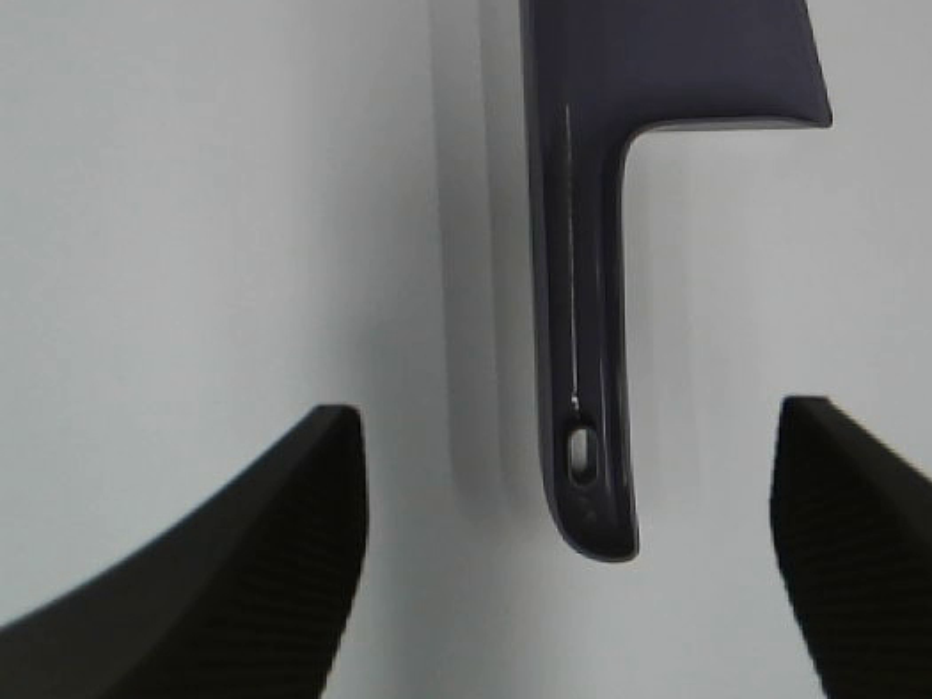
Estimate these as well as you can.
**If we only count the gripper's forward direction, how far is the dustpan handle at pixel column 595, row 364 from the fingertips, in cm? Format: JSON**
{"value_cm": 17.2}

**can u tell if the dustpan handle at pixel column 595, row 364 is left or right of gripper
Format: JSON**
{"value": "right"}

